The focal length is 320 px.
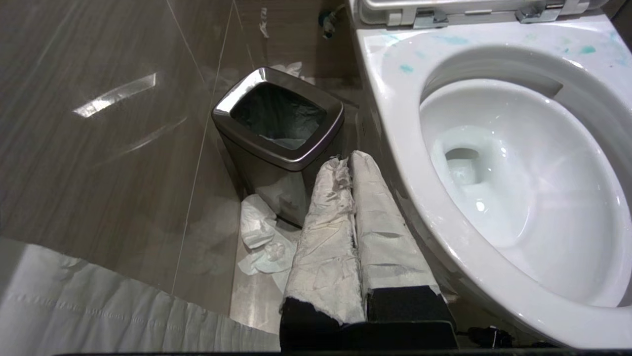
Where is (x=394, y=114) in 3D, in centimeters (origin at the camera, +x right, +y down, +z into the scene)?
(10.5, -9.2, 43.3)

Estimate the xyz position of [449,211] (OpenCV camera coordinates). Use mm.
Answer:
(149, 32, 358)

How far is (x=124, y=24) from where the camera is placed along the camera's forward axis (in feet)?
1.21

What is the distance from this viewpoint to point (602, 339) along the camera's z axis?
27.9cm

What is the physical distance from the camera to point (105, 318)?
18.8 cm

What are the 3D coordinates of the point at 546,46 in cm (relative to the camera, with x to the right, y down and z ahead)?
(33.9, -20.1, 46.6)

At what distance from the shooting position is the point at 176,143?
0.49 meters

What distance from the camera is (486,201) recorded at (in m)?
0.55

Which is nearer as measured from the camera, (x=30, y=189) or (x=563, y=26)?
(x=30, y=189)

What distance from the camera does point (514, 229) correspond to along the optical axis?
49.9 cm

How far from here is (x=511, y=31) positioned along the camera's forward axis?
18.83 inches

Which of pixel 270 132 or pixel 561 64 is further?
pixel 270 132

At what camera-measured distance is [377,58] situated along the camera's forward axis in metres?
0.48

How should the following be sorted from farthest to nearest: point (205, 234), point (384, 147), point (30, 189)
point (205, 234), point (384, 147), point (30, 189)

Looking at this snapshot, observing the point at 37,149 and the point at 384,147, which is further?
the point at 384,147

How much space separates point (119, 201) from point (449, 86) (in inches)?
19.23

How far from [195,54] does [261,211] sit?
37.8 centimetres

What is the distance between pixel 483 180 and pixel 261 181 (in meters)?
0.43

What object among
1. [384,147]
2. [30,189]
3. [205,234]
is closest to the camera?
[30,189]

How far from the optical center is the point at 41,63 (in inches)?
10.28

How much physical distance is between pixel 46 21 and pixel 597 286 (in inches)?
24.56

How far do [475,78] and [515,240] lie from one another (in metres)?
0.26

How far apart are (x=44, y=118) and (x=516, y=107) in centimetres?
63.8
